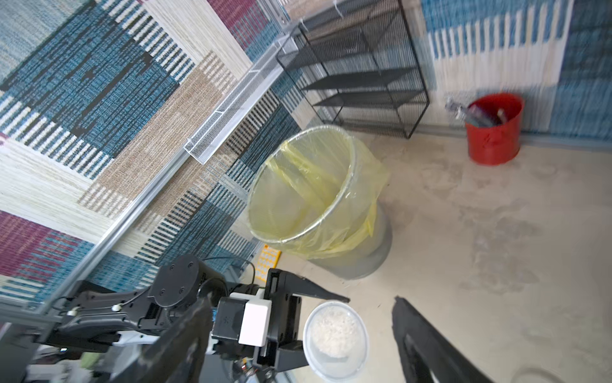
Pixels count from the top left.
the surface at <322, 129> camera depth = 0.468 m
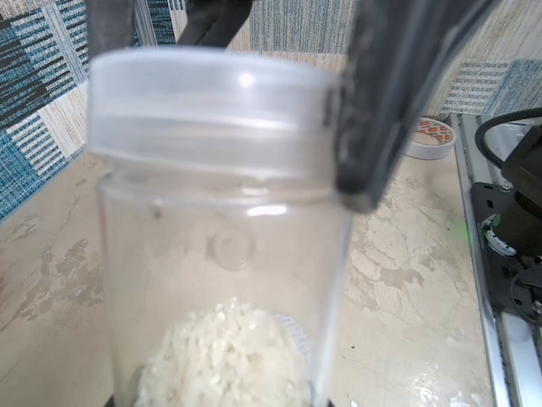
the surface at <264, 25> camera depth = 0.601 m
